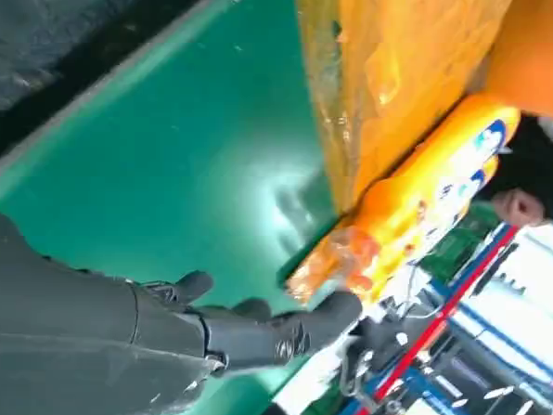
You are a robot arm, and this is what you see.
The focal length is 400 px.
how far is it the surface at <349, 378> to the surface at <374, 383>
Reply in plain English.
The straight-line distance between the surface at <349, 378> and the surface at <374, 383> is 164.3 cm.
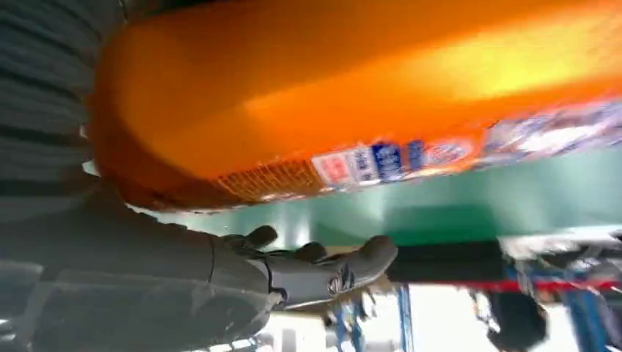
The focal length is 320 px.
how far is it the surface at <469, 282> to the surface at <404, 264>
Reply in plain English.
The straight-line distance between the surface at <469, 282> and the surface at <404, 264> is 14.0 cm.
